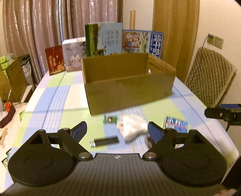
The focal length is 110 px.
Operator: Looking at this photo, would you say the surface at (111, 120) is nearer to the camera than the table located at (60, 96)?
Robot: Yes.
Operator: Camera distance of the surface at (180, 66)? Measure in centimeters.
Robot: 94.6 centimeters.
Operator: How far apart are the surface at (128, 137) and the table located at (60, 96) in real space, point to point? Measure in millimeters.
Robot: 346 millimeters.
